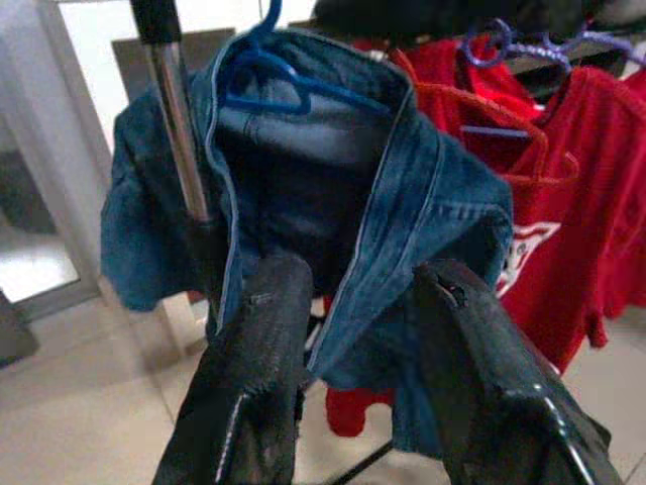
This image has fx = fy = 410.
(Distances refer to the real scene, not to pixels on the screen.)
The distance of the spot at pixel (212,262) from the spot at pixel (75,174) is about 952 mm.
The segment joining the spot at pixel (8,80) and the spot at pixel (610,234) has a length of 1227 mm.
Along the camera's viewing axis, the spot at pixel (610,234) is 431 mm out.
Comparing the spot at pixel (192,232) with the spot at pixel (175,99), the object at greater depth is the spot at pixel (192,232).
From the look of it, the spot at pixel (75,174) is 1071 mm from the camera.
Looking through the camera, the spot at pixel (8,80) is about 954 mm away.
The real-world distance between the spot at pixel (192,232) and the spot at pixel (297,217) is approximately 89 mm.
